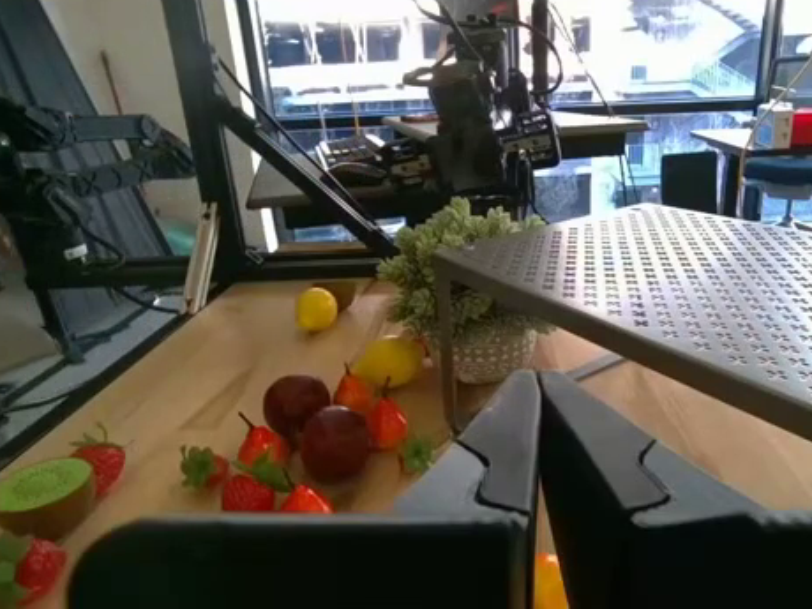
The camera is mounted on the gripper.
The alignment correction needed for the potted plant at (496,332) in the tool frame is 6mm left and 128mm down.
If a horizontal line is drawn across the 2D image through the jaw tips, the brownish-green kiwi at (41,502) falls below it.
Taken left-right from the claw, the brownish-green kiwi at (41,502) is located 263mm left.
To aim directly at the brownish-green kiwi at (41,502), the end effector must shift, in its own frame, down.
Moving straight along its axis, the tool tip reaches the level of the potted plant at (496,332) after 306mm.
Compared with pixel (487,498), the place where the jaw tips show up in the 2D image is higher.
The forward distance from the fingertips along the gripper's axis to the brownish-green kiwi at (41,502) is 160mm.
